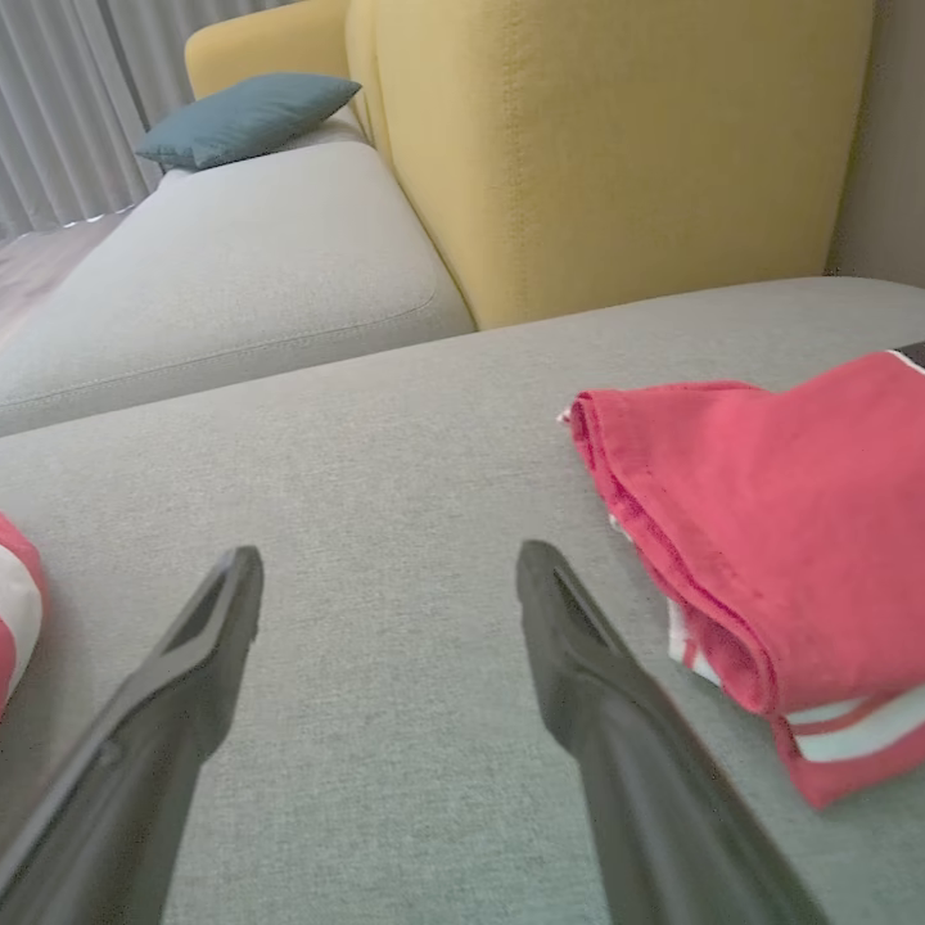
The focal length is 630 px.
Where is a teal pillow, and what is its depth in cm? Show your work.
Position in the image: (239, 123)
Opposite edges: (154, 160), (342, 79)
Size in the image = √((342 − 154)² + (160 − 79)²) = 205 px
Actual size ≈ 52.1 cm
Distance from the camera = focal length × actual size ÷ size in the image = 630 × 52.1 ÷ 205 = 160.1 cm
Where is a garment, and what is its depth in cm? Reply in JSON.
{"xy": [912, 528], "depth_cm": 19.0}
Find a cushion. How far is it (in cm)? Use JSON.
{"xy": [387, 811], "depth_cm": 19.2}
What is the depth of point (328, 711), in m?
0.219
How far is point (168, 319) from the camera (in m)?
0.664
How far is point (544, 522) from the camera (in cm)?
26.7
